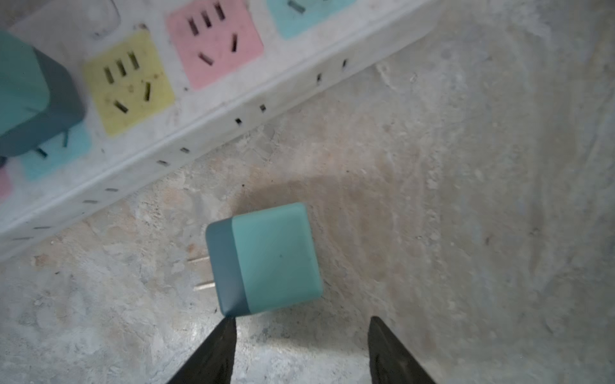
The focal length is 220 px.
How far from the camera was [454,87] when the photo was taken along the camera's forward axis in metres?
0.12

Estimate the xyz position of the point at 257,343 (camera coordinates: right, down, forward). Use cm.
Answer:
(-2.3, 7.4, 12.3)

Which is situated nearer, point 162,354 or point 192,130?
point 192,130

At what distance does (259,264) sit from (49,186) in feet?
0.34

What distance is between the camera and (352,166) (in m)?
0.12

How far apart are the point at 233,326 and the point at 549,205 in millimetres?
171

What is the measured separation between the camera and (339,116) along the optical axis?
0.405 ft

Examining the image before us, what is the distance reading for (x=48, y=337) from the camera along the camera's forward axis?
131 mm

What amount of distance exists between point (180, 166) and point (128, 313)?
0.09 m

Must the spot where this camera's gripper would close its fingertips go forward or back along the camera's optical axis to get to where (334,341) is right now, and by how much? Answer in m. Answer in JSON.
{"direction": "forward", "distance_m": 0.025}

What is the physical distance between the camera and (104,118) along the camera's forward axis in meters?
0.10

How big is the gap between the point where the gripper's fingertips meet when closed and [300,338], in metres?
0.03

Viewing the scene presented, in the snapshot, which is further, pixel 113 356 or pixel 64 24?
pixel 113 356

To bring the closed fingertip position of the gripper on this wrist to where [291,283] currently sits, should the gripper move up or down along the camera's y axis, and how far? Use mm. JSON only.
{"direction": "up", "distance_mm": 18}

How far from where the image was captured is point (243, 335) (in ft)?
0.40

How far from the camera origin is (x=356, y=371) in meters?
0.12

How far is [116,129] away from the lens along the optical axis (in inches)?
3.82

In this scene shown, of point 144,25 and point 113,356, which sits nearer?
point 144,25

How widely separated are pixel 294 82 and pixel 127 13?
8.2 centimetres

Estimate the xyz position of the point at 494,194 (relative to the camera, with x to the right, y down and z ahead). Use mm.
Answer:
(107, -5, 117)

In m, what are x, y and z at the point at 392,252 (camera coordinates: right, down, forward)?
(0.053, 0.025, 0.120)

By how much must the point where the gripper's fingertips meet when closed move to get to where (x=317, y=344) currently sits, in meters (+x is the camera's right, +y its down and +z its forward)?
(0.010, 0.023, 0.026)

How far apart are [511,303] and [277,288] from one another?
0.13 meters

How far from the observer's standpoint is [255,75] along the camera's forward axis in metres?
0.09

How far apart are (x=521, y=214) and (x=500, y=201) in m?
0.01
